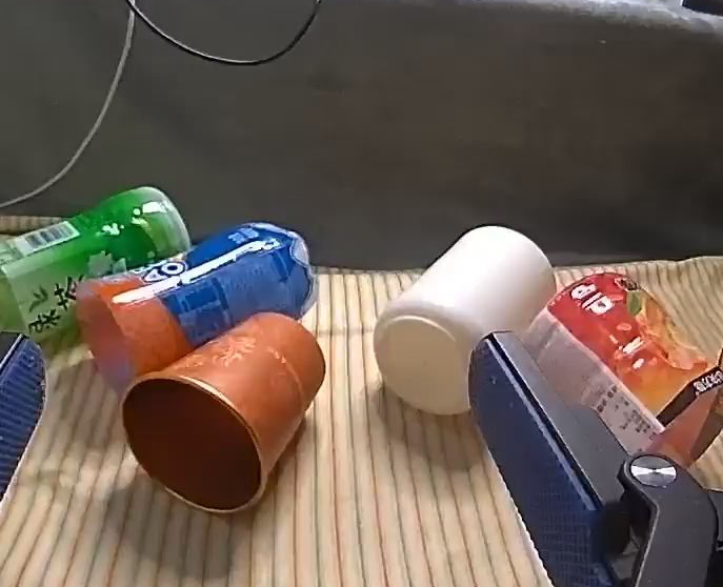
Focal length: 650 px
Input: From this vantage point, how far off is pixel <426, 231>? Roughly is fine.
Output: 53 cm
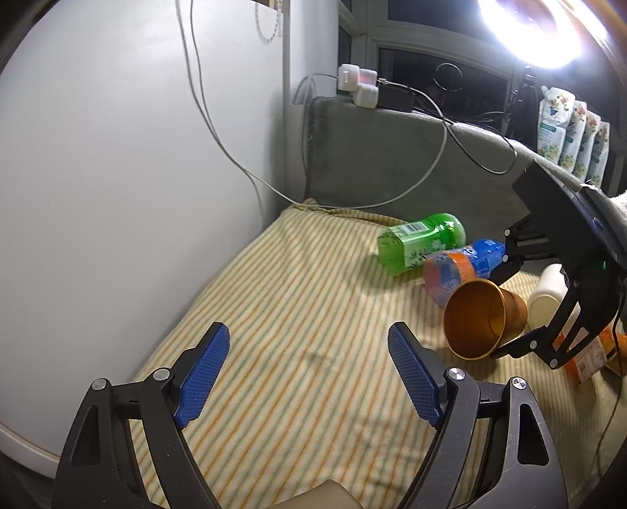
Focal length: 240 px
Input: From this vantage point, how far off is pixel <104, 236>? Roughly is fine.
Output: 16 cm
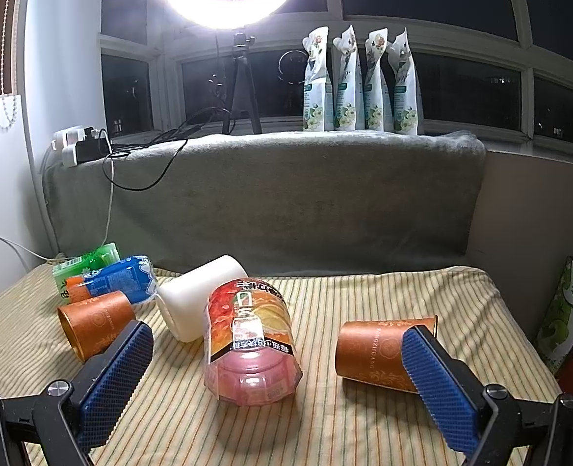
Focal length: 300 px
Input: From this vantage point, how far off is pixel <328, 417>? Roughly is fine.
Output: 22 cm
